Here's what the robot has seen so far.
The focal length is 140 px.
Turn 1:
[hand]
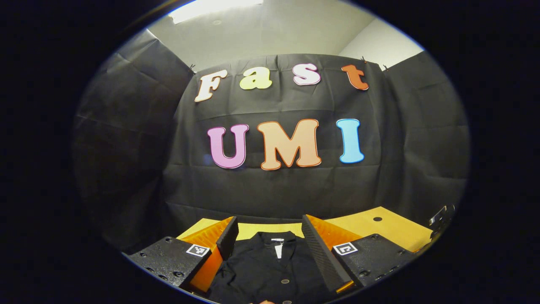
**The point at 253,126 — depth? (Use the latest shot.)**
756 millimetres.

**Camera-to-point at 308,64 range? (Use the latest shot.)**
712 millimetres.

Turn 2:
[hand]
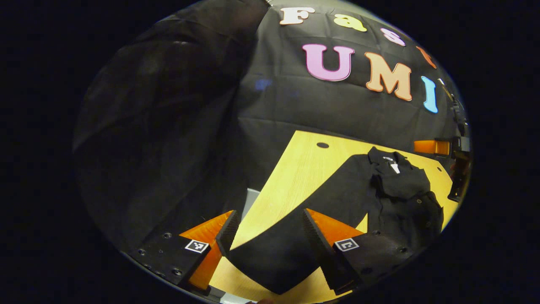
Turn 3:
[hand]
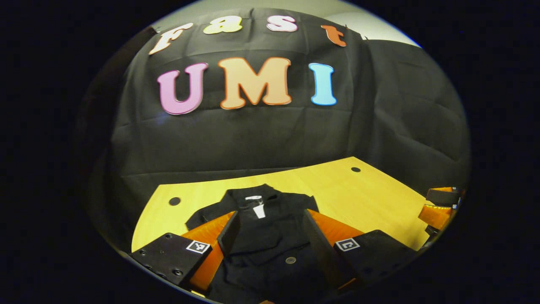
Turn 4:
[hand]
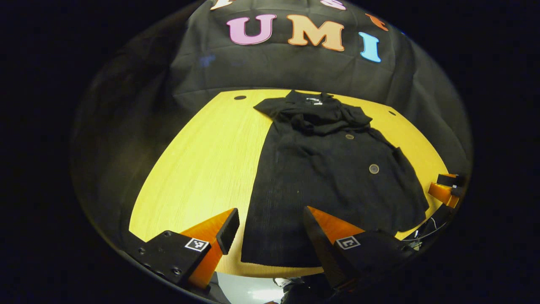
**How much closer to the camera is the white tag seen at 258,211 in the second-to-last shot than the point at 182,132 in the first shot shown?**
514 millimetres.

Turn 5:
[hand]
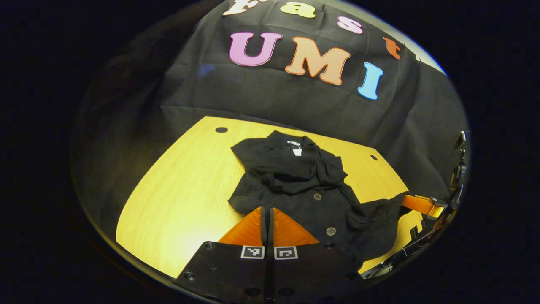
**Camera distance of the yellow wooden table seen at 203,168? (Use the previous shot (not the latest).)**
233 millimetres.

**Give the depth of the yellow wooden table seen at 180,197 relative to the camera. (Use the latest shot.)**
231 millimetres.

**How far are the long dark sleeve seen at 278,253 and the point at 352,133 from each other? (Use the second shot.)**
786 millimetres.

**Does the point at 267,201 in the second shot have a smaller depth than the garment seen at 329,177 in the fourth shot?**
Nope.

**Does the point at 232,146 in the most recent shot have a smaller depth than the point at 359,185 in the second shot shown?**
Nope.

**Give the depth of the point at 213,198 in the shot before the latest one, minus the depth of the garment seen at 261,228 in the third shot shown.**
-87 millimetres.

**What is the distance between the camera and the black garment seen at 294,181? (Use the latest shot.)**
310 millimetres.

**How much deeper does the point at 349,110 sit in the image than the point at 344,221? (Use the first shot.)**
138 millimetres.

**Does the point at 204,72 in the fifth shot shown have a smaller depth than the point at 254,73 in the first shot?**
Yep.

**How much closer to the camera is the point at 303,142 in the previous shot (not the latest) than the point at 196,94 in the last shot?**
398 millimetres.

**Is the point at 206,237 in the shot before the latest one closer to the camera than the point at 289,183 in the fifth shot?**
Yep.

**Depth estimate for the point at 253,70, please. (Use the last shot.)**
595 millimetres.

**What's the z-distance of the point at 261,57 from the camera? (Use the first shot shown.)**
810 millimetres.

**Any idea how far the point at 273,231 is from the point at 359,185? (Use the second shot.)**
250 millimetres.

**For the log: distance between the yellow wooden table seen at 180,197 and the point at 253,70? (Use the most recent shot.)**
726 millimetres.

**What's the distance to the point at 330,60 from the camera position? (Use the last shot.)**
495 millimetres.

